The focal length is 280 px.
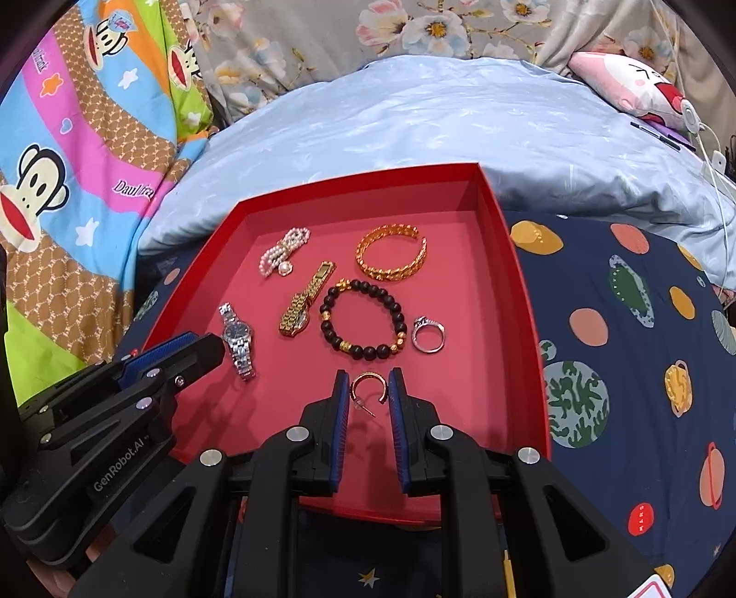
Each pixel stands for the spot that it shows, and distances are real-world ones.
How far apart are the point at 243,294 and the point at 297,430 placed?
195mm

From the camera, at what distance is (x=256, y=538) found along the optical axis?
3.8 cm

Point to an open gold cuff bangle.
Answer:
(391, 257)

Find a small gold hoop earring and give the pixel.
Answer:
(368, 389)

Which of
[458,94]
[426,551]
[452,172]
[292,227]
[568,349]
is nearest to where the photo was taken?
[426,551]

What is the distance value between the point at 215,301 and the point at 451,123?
360mm

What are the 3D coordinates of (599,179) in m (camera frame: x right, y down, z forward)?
(0.234, -0.133, 0.196)

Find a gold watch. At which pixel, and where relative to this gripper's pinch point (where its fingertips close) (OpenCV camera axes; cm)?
(305, 299), offset (-4.8, -4.4, 7.5)

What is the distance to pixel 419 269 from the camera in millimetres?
208

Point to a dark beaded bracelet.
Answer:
(363, 322)

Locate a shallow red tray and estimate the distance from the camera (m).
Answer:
(506, 257), 0.146 m

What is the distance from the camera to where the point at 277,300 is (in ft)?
0.732

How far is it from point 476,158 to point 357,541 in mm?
312

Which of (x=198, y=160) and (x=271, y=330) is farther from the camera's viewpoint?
(x=198, y=160)

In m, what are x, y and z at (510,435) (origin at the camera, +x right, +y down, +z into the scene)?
(0.071, 0.063, 0.120)

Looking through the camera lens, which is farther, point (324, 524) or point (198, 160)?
point (198, 160)

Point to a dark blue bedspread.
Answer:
[620,322]

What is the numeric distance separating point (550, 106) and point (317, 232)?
51.6 centimetres

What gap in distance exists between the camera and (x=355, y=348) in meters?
0.171

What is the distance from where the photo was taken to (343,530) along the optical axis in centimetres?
11.0

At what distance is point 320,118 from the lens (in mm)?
455

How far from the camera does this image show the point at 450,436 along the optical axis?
7.3 cm

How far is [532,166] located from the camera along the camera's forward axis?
21.7cm
